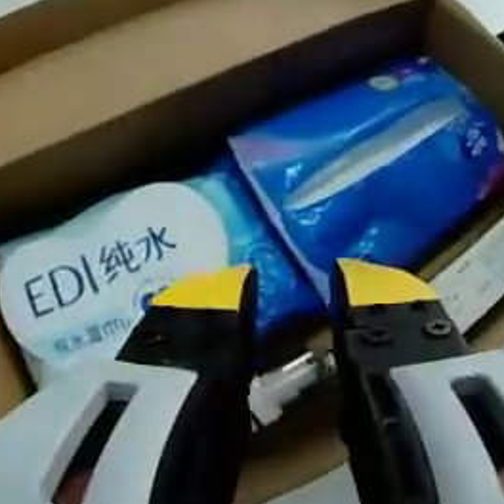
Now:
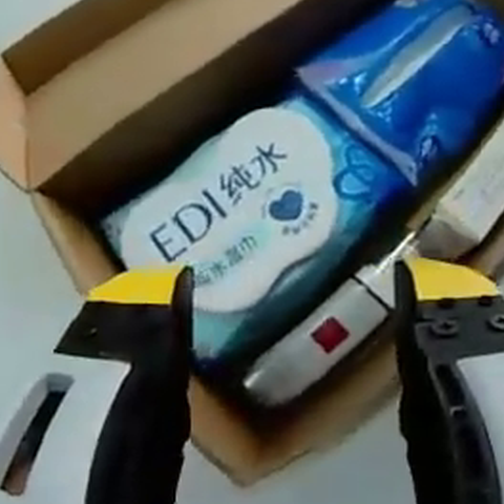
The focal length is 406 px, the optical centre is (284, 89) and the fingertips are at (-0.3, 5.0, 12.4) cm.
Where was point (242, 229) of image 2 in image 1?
[108, 311]
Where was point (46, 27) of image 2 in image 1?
out of view
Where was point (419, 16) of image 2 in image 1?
[391, 104]
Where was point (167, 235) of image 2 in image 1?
[39, 289]
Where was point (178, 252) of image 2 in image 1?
[45, 311]
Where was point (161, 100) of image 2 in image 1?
[76, 140]
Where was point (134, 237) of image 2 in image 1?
[11, 280]
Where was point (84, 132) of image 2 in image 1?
out of view
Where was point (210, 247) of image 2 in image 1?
[75, 318]
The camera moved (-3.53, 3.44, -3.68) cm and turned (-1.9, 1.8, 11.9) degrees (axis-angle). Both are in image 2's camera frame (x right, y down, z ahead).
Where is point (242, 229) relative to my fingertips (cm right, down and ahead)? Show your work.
Same point in image 1: (108, 311)
Lens distortion: too large to triangulate
Depth ≈ 16.9 cm
Right of the camera ≈ -1.9 cm
Down from the camera ≈ 6.1 cm
From the fingertips = (right, down, depth) − fingertips = (-1.9, 6.1, 16.9) − (-0.3, 5.0, 12.4) = (-1.6, 1.1, 4.5) cm
Is that point where the fingertips would close? no
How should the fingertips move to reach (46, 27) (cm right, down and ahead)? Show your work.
Same point in image 1: out of view, so can't triangulate
Depth ≈ 26.4 cm
Right of the camera ≈ -17.8 cm
Down from the camera ≈ -4.6 cm
From the fingertips = (right, down, depth) − fingertips = (-17.8, -4.6, 26.4) − (-0.3, 5.0, 12.4) = (-17.5, -9.6, 14.0) cm
Is that point where the fingertips would close? no
